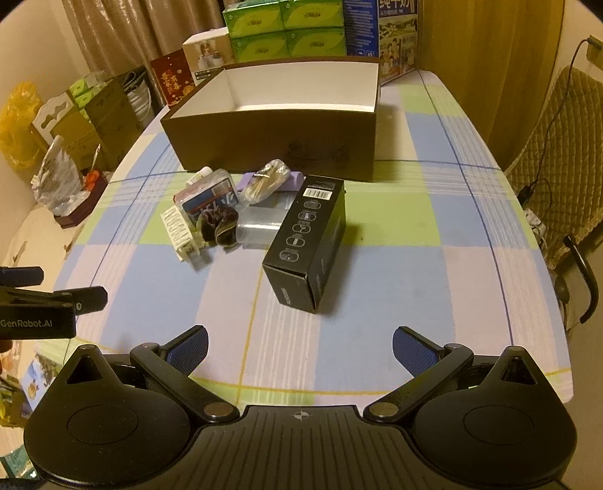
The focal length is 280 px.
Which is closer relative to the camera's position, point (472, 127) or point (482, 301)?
point (482, 301)

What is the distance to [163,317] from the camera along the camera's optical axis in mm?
319

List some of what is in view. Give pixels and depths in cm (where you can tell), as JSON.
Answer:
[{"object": "white comb-like clip", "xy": [179, 234], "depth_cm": 33.3}, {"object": "black carton", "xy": [307, 241], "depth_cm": 25.5}, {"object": "clear flat container", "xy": [260, 225]}, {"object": "dark scrunchie", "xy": [221, 224], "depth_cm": 34.6}, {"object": "big brown box", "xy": [271, 139], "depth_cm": 37.7}]

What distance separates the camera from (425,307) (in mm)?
286

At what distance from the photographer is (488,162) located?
0.40 meters

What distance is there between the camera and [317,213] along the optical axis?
0.894 feet

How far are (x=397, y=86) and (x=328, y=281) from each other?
568mm

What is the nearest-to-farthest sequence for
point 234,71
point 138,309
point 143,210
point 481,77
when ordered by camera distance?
1. point 138,309
2. point 143,210
3. point 234,71
4. point 481,77

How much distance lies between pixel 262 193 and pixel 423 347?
30.6 centimetres

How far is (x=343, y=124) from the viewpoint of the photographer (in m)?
0.33

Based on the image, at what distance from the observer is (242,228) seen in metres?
0.34

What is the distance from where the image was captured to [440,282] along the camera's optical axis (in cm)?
29.9

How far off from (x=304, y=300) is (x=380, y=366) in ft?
0.33

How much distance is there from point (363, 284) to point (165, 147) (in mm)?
525

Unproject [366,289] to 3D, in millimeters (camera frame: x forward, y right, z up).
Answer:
(308, 74, -32)

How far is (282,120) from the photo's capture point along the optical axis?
34.5 cm

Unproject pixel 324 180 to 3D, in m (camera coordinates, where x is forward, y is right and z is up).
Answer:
(0.299, 0.026, 0.088)
